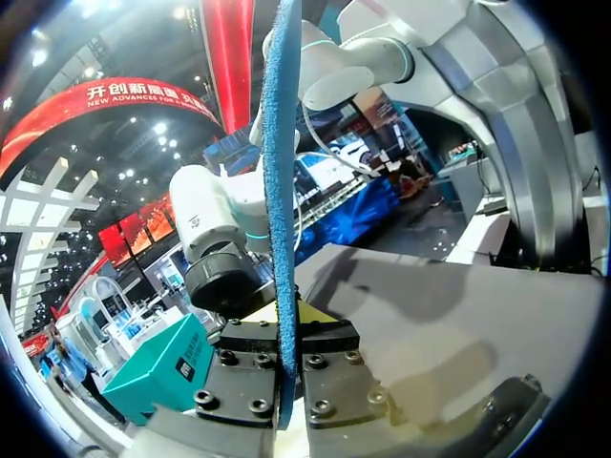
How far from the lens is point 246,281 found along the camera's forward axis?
0.200 m

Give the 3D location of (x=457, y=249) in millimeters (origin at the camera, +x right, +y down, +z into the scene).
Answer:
(607, 81, 592)

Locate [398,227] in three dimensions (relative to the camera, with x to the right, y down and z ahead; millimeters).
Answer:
(1325, -10, 2455)

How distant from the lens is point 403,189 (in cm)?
319.7

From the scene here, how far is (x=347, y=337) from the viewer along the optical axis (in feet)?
0.239

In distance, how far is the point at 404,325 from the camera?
26.3cm

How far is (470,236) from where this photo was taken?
59.2cm

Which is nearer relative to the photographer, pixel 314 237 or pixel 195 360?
pixel 195 360

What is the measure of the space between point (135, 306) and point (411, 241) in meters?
6.191

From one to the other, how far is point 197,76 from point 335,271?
5.118 m

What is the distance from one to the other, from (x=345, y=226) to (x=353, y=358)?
2.572 meters

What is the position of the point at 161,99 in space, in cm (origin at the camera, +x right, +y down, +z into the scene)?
(-271.7, -255.7, 270.7)

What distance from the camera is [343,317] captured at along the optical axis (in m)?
0.390

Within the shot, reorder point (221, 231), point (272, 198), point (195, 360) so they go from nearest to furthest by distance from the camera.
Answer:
point (272, 198) < point (221, 231) < point (195, 360)

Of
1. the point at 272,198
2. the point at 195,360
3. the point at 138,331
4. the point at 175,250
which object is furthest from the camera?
the point at 175,250

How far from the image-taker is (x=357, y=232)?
8.552 ft

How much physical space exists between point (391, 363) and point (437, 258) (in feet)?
5.255

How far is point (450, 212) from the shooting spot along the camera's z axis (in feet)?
6.095

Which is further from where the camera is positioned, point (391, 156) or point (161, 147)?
point (161, 147)

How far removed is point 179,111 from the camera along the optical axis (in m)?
3.569

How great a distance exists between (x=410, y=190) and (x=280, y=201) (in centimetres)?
371.6

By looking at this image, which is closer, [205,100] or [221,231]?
[221,231]

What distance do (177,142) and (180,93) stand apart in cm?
150.3
